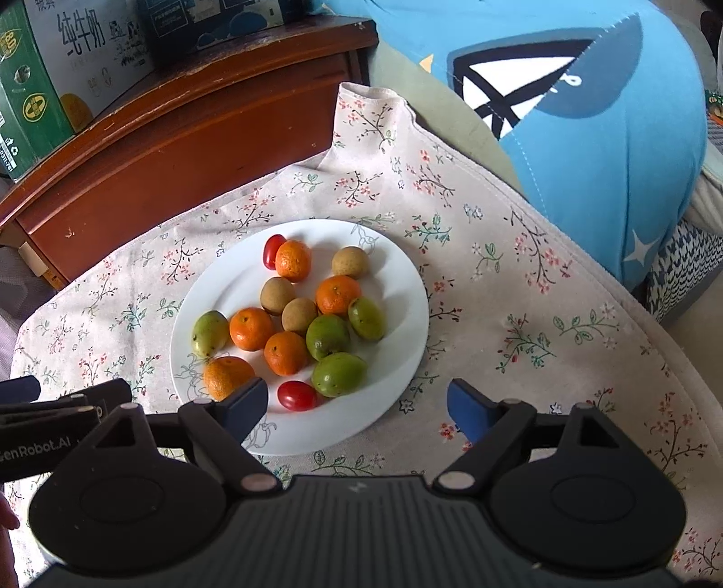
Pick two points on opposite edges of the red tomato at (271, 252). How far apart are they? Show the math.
Real span ≈ 3.0 cm
Edge pixels: (266, 267), (278, 234)
Apparent span = √((278 − 266)² + (267 − 234)²) = 35 px
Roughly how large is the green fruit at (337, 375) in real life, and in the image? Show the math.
Real span ≈ 3.3 cm
Edge pixels: (320, 393), (357, 356)
Apparent span = √((357 − 320)² + (393 − 356)²) = 52 px
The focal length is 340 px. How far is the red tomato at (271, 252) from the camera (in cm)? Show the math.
Distance = focal length × real span ÷ apparent span = 340 × 3.0 ÷ 35 = 29.1 cm
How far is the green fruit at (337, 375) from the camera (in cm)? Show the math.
Distance = focal length × real span ÷ apparent span = 340 × 3.3 ÷ 52 = 21.6 cm
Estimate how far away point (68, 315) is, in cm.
31.2
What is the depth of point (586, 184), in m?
0.130
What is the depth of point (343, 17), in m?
0.288
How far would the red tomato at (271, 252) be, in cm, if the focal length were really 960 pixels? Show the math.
Distance = focal length × real span ÷ apparent span = 960 × 3.0 ÷ 35 = 82.3 cm
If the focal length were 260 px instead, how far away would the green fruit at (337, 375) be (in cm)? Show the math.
Distance = focal length × real span ÷ apparent span = 260 × 3.3 ÷ 52 = 16.5 cm
